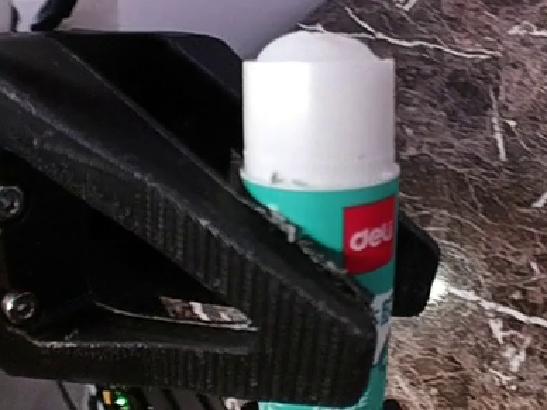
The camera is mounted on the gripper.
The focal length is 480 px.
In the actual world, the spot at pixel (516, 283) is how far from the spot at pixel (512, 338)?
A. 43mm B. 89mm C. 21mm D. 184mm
A
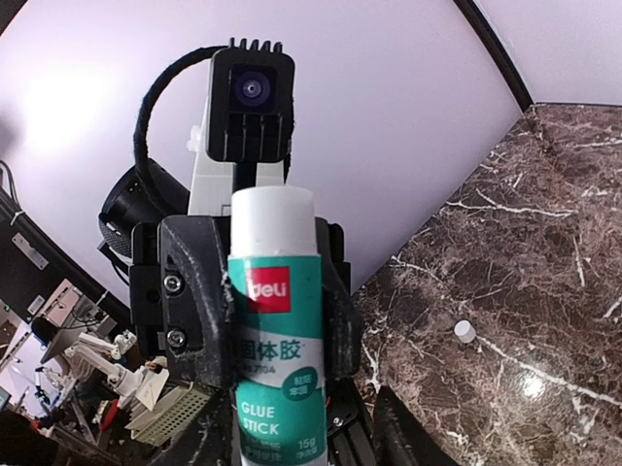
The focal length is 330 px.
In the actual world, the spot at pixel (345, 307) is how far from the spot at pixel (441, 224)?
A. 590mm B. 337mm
A
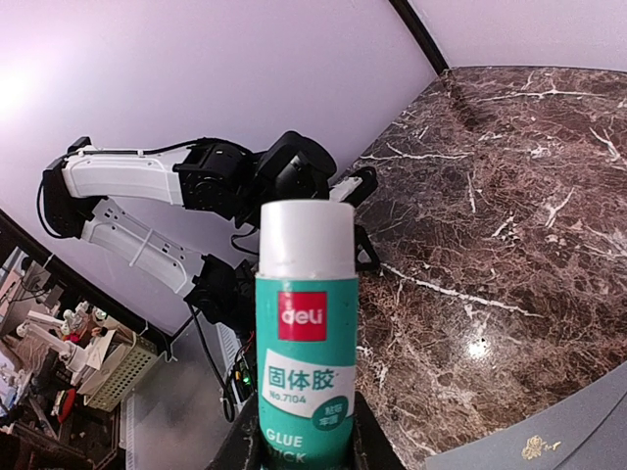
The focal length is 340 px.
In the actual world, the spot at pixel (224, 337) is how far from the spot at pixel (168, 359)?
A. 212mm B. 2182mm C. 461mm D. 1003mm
A
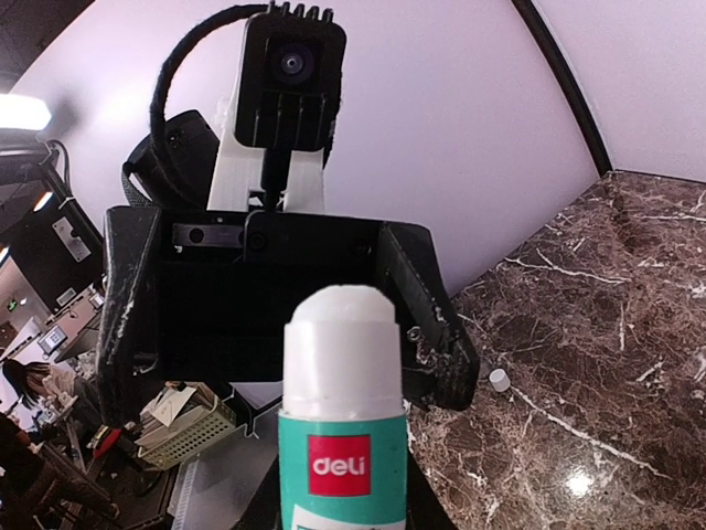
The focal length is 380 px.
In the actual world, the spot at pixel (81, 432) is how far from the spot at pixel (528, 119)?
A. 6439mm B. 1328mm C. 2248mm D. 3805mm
D
